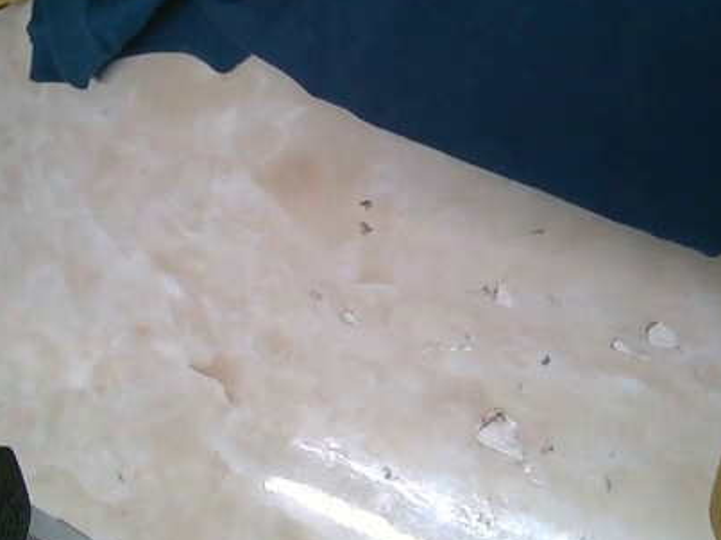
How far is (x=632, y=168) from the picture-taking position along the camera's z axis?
0.666ft

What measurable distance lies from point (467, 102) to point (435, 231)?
0.143ft

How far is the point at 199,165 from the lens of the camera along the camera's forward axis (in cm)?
28.3

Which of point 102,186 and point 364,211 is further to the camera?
point 102,186

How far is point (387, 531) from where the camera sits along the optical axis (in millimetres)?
238

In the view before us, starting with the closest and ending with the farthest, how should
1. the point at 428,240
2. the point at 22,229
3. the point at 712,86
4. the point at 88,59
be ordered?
the point at 712,86 → the point at 428,240 → the point at 88,59 → the point at 22,229

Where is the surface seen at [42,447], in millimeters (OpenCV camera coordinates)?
(-140, 78, 315)

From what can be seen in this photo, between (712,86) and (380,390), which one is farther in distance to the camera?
(380,390)

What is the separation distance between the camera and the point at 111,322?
30.0 cm

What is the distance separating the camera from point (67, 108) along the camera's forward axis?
12.61 inches

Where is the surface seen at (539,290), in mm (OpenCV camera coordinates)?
(55, 6, 218)

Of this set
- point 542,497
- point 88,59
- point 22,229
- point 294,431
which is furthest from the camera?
point 22,229

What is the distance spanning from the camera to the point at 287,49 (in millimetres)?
259

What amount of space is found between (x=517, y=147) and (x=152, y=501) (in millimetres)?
196

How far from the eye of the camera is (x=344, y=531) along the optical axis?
0.804ft

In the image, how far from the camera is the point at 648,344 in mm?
203

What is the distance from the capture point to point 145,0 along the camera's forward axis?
269mm

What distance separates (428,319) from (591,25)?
105 millimetres

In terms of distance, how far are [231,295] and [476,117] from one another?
115 mm

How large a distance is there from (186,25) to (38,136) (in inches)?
4.02

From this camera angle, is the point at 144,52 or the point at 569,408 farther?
the point at 144,52

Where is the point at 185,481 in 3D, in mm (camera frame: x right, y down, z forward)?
(-67, 81, 277)

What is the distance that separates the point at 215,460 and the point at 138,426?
41 millimetres
